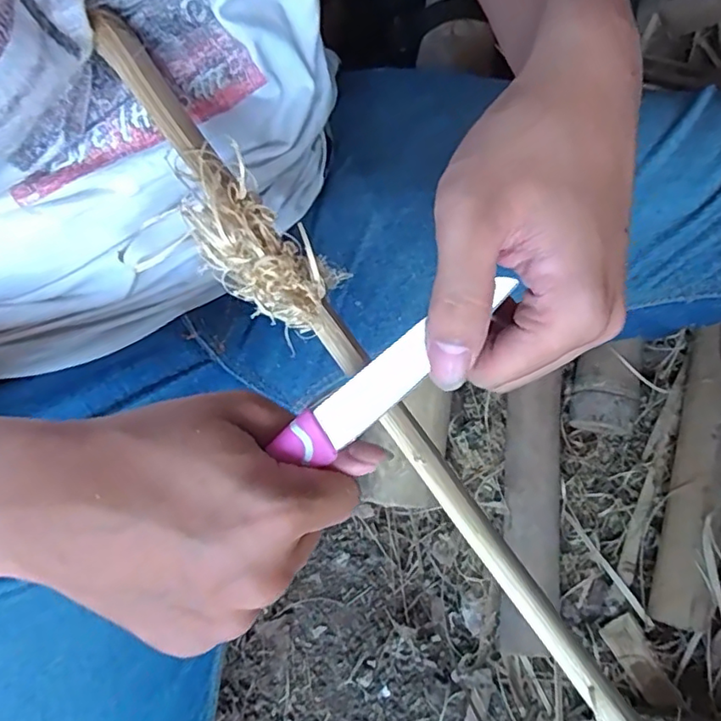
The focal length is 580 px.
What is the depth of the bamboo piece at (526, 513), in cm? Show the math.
Edges: (537, 380), (527, 657)
True size ~ 22.8 cm
Apparent size = sqrt((537 - 527)**2 + (657 - 380)**2) = 277 px
Distance = focal length * true size / apparent size = 580 * 22.8 / 277 = 47.7 cm
